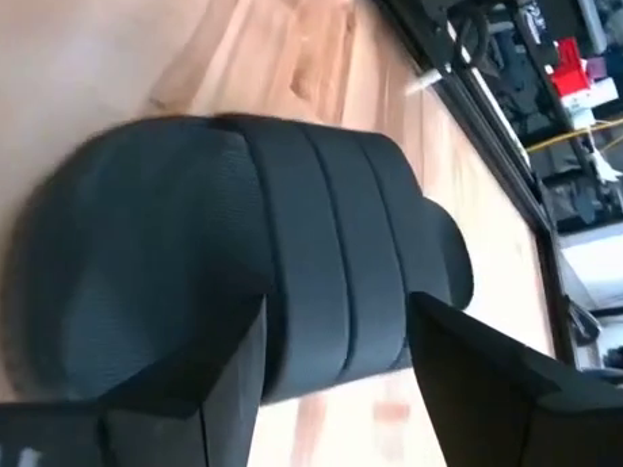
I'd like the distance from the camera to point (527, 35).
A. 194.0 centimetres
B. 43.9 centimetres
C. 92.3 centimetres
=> A.
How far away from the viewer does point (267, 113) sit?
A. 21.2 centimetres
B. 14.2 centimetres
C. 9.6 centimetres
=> A.
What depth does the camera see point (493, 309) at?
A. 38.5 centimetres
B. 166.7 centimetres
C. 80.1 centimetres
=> A.
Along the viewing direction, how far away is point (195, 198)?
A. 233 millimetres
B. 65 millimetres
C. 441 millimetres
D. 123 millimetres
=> D.
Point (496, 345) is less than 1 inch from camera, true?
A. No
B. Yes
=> A.
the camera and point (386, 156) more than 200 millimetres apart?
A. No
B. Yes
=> A.
